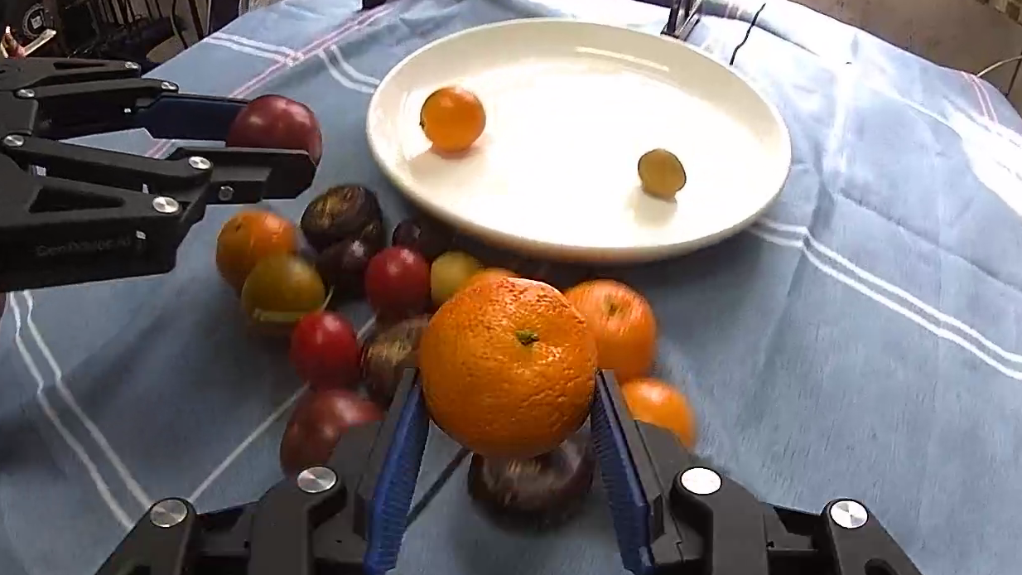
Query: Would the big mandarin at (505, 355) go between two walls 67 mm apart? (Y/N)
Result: Y
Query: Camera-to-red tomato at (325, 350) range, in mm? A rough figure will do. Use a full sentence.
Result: By my estimate, the red tomato at (325, 350) is 186 mm from the camera.
